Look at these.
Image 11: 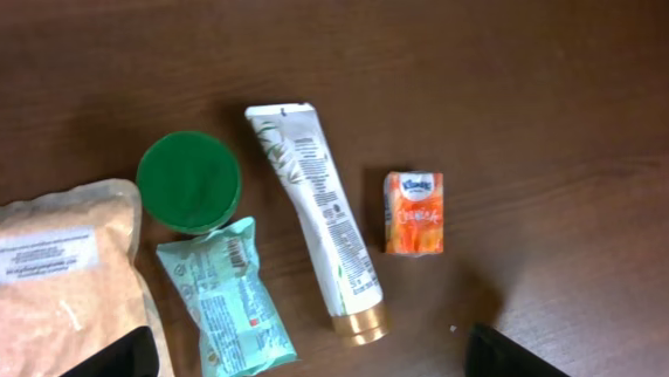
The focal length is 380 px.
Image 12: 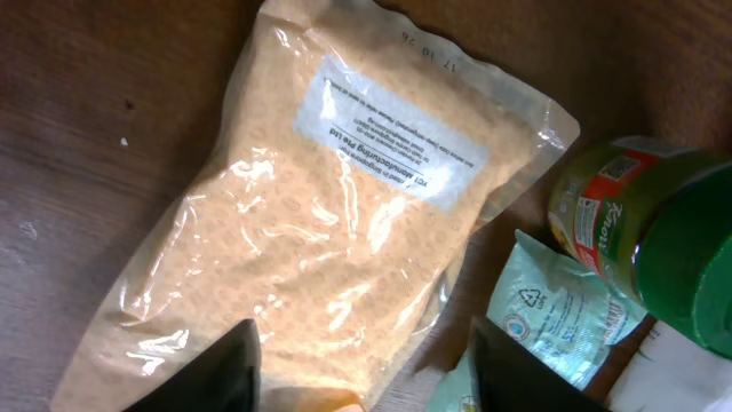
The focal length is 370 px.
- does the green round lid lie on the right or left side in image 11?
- Left
